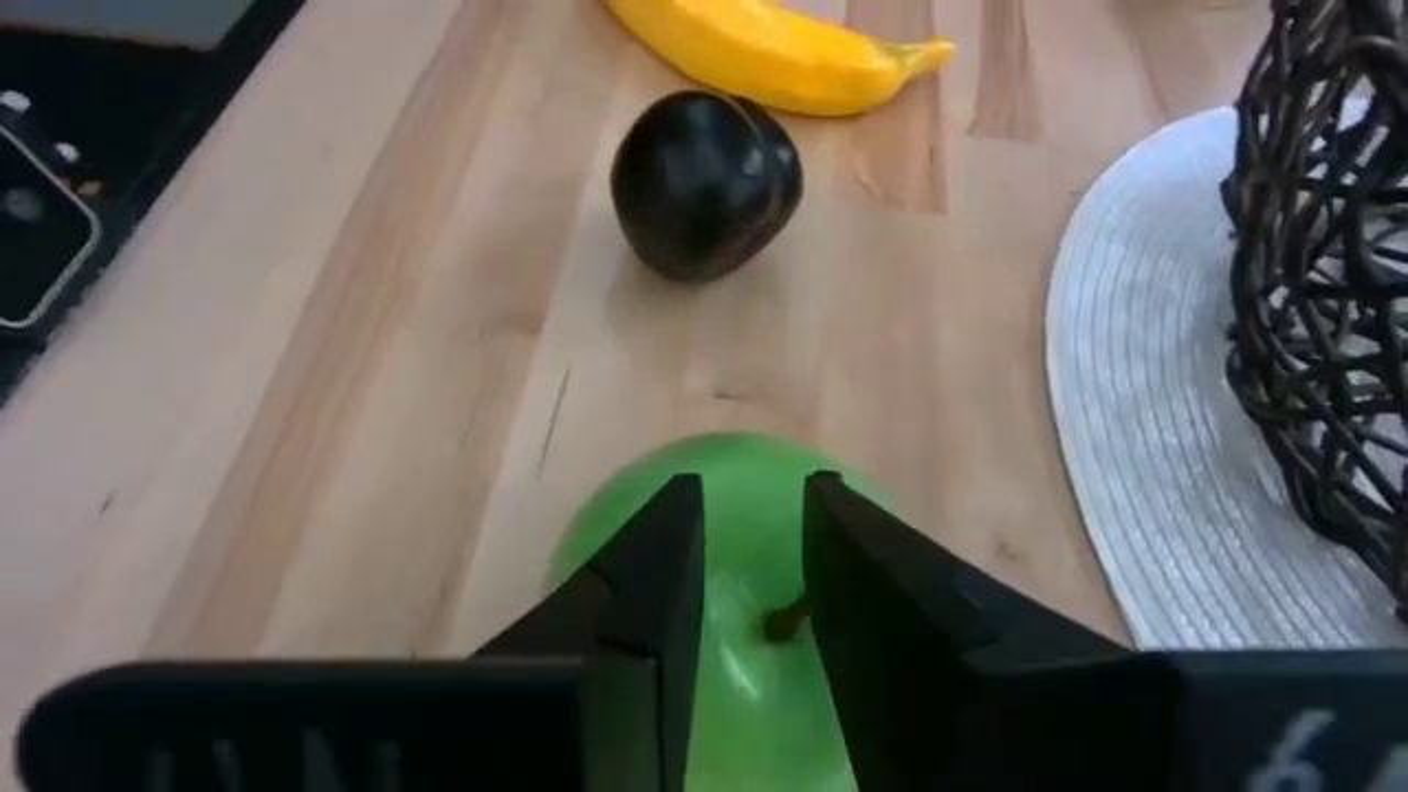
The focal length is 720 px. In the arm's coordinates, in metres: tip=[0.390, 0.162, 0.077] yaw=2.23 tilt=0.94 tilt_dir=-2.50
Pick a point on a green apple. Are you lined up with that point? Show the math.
Green apple: pixel (764, 740)
Spot straight below the gripper: (758, 550)
Offset right in the image ~ 0.001 m
Offset up in the image ~ -0.028 m
Image right, in the arm's axes = (cos(yaw), sin(yaw)) = (cos(2.23), sin(2.23)) = (-0.612, 0.790)
Image up, in the arm's axes = (-sin(yaw), cos(yaw)) = (-0.790, -0.612)
Move = offset right * image right + offset up * image up = 0.001 * (-0.612, 0.790) + (-0.028) * (-0.790, -0.612) = (0.022, 0.018) m
Goal = tip + move = (0.390, 0.162) + (0.022, 0.018) = (0.412, 0.180) m
Length of the move = sqrt(0.022**2 + 0.018**2) = 0.028 m
Lined up (within 0.02 m)? 0.028 >= 0.02, so no
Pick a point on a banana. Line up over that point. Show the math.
Banana: pixel (764, 53)
Spot straight below the gripper: (758, 550)
Offset right in the image ~ 0.015 m
Offset up in the image ~ 0.211 m
Image right, in the arm's axes = (cos(yaw), sin(yaw)) = (cos(2.23), sin(2.23)) = (-0.612, 0.790)
Image up, in the arm's axes = (-sin(yaw), cos(yaw)) = (-0.790, -0.612)
Move = offset right * image right + offset up * image up = 0.015 * (-0.612, 0.790) + 0.211 * (-0.790, -0.612) = (-0.176, -0.117) m
Goal = tip + move = (0.390, 0.162) + (-0.176, -0.117) = (0.214, 0.045) m
Length of the move = sqrt((-0.176)**2 + (-0.117)**2) = 0.211 m
Lined up before the move (within 0.02 m)? 0.211 >= 0.02, so no
